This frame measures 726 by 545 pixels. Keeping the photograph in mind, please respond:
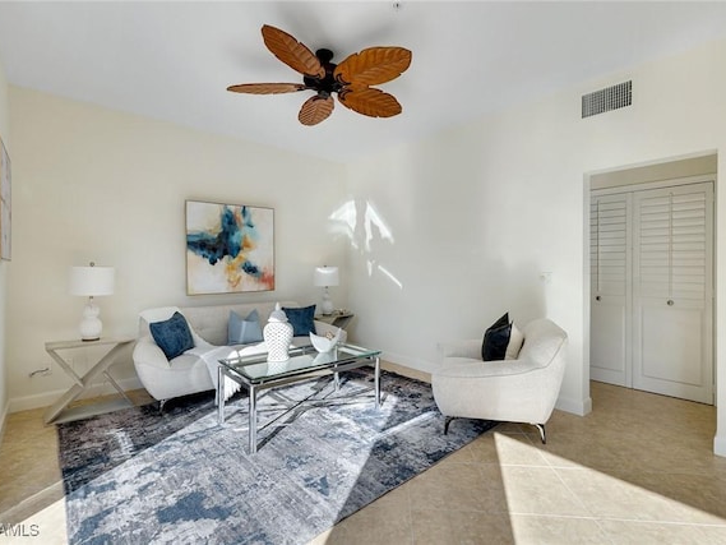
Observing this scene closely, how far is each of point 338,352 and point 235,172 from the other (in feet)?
8.41

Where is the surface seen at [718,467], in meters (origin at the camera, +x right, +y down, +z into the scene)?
(2.21, 1.21, 2.39)

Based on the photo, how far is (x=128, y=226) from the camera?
149 inches

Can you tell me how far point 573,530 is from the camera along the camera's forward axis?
5.97ft

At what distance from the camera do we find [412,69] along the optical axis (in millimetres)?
2961

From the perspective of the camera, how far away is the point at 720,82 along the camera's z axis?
2.59m

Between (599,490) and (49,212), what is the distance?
4645 millimetres

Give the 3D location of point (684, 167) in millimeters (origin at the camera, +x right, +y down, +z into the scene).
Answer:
(3016, -983, 3615)

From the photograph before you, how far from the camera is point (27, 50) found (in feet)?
8.86

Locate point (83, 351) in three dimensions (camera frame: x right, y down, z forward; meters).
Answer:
(-2.61, 0.74, 3.53)

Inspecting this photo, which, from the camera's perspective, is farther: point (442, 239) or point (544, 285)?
point (442, 239)

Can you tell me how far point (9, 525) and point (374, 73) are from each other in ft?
10.0

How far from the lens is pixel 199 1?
2195 millimetres

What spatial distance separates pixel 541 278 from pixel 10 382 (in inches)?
186

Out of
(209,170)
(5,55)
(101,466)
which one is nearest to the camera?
(101,466)

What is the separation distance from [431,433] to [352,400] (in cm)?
91

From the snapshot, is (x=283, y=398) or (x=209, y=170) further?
(x=209, y=170)

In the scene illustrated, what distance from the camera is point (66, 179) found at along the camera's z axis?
3.46m

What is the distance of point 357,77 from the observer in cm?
238

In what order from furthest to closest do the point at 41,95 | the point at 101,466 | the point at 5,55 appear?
the point at 41,95, the point at 5,55, the point at 101,466

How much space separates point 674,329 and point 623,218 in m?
1.18

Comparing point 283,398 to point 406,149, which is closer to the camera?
point 283,398

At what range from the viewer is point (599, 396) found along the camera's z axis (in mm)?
3712
